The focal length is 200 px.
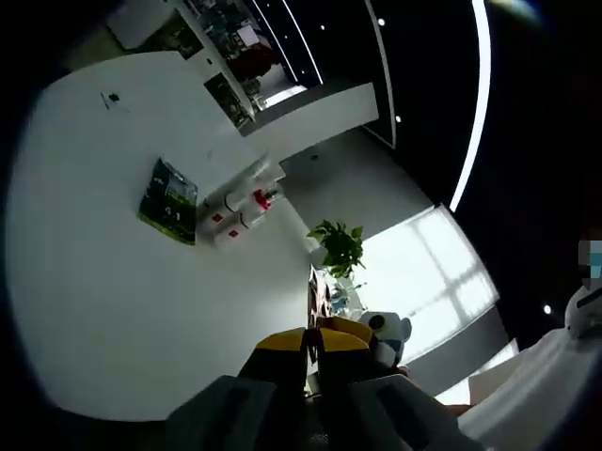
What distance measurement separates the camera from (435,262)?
2256 mm

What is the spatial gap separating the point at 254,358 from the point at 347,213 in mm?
2896

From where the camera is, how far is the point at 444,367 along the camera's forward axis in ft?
5.290

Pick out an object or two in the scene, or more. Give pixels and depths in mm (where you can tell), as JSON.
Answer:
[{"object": "dark green poster", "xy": [168, 200], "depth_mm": 264}, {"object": "large white wall", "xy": [113, 282]}, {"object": "bright window", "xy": [428, 272]}, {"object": "green potted plant", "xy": [340, 247], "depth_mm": 1178}]

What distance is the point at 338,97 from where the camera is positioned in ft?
7.365

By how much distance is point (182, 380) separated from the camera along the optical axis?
0.145 metres

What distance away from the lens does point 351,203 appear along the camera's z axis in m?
2.938

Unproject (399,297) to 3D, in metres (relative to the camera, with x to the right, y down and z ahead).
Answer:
(1.109, 0.748, 2.233)

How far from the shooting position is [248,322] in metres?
0.339

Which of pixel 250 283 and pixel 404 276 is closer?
pixel 250 283

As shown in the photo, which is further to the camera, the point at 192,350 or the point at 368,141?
the point at 368,141

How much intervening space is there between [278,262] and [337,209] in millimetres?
2402

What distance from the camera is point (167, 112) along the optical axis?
1.057 feet

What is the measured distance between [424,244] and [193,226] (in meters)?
2.742

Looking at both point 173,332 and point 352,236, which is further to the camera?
point 352,236

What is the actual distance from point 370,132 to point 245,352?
416.5 cm

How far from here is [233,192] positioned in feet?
1.023

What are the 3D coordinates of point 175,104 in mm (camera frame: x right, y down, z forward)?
(-376, -370, 364)
